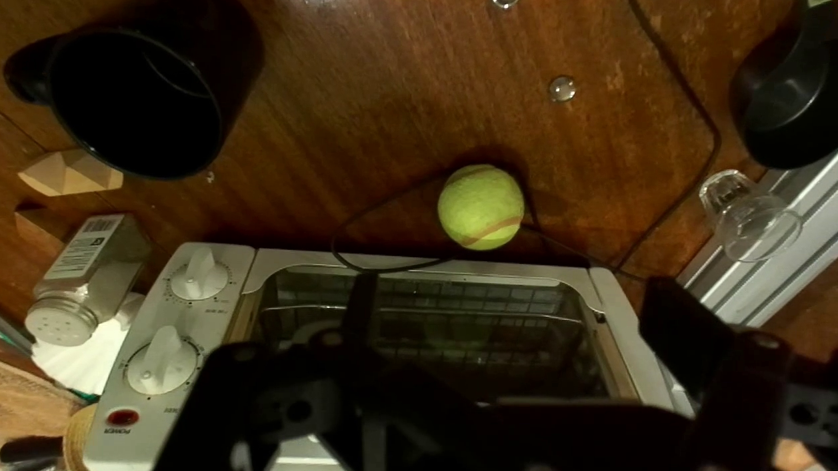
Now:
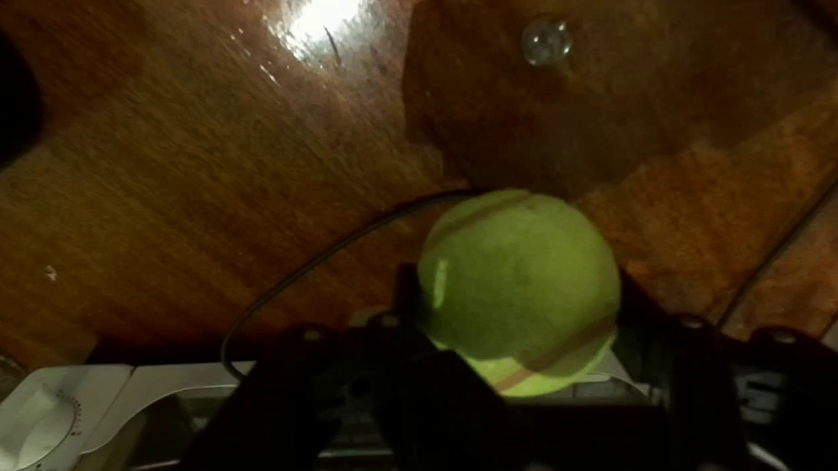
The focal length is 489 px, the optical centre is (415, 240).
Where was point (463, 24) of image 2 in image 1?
[521, 72]
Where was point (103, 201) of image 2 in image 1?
[270, 135]
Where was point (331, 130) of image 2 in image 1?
[431, 115]
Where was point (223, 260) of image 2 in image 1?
[333, 184]
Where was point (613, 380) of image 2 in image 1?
[559, 286]
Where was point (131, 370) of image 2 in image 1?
[255, 250]
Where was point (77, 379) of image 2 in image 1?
[219, 251]
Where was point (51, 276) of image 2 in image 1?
[209, 179]
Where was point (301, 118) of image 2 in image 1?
[415, 106]
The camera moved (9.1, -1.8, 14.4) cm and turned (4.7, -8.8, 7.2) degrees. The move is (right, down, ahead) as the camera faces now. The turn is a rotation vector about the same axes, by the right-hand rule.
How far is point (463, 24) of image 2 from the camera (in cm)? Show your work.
In image 1: (521, 72)
Lens distortion: small
Without the rotation = (521, 72) rotated by (-4.7, 8.8, -7.2) degrees = (579, 93)
Parallax in x = 579 - 463 = 116 px
Pixels from centre = 579 - 415 = 164 px
Depth = (focal length * move right - pixels from centre * move ahead) / parallax = (489 * 9.1 - 164 * 14.4) / 116 = (4449.9 - 2361.6) / 116 = 2088.3 / 116 = 18.0 cm
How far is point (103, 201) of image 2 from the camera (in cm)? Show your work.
In image 1: (270, 135)
Lens distortion: small
Without the rotation = (270, 135) rotated by (-4.7, 8.8, -7.2) degrees = (341, 193)
Parallax in x = 341 - 103 = 238 px
Pixels from centre = 341 - 415 = -74 px
Depth = (focal length * move right - pixels from centre * move ahead) / parallax = (489 * 9.1 - (-74) * 14.4) / 238 = (4449.9 - (-1065.6)) / 238 = 5515.5 / 238 = 23.2 cm
